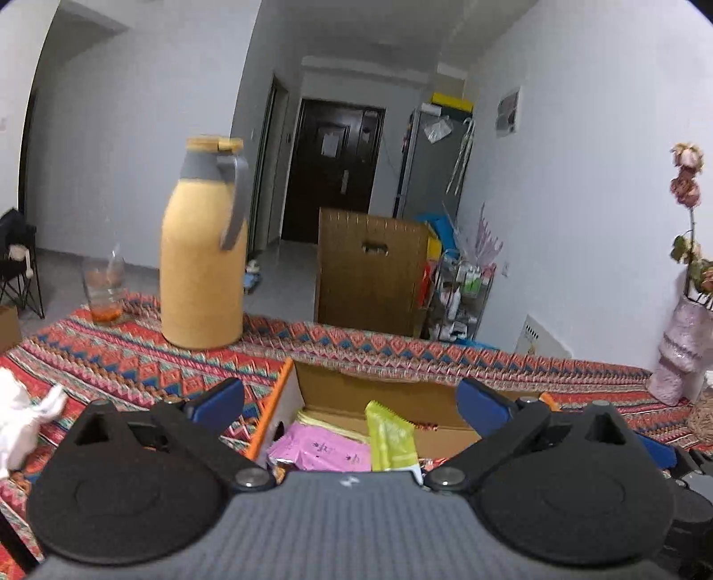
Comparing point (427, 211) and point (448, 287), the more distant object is point (427, 211).
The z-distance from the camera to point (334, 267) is 1.1 m.
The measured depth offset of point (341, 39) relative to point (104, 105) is 1.0 m.
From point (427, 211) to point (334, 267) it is 2.0 m.
